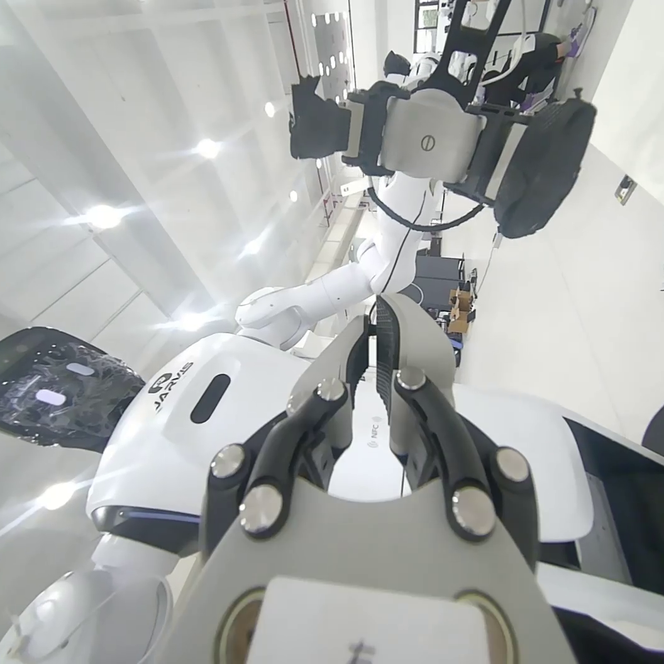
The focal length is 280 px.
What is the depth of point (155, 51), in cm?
351.5
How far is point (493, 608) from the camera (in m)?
0.05
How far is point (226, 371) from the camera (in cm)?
40.3
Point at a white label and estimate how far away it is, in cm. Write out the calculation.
Position in the image: (307, 621)
Edges: (258, 620), (483, 620)
Span in pixels = 483 - 258 = 225 px
Real span ~ 3.7 cm
Distance = focal length * real span / span in pixels = 280 * 3.7 / 225 = 4.6 cm
